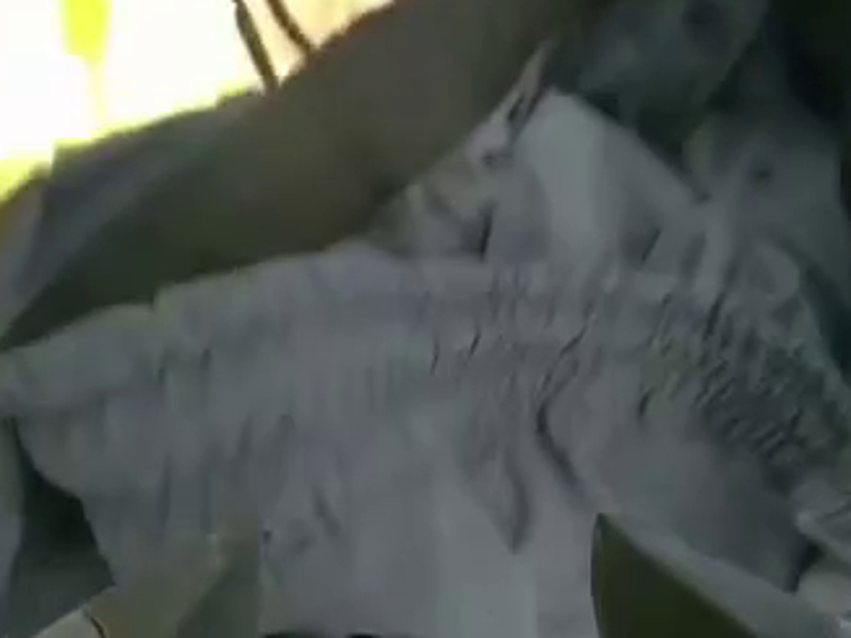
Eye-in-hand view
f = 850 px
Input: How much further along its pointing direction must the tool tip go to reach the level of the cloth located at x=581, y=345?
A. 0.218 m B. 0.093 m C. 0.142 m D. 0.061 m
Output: C
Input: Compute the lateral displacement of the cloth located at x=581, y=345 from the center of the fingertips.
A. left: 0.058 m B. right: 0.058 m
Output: B
